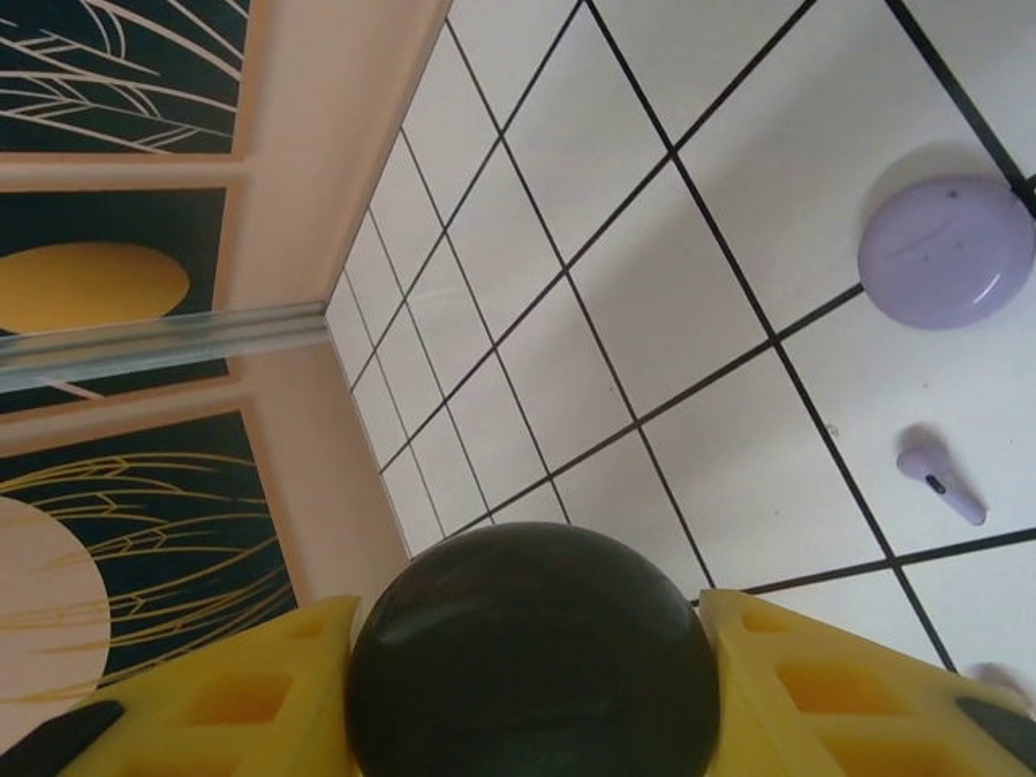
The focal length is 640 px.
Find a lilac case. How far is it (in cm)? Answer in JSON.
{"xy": [947, 251], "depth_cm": 19.6}
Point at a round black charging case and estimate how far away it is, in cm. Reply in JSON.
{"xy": [534, 656], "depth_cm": 7.5}
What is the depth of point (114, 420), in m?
0.67
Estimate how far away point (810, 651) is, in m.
0.07
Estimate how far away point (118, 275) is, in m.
0.60
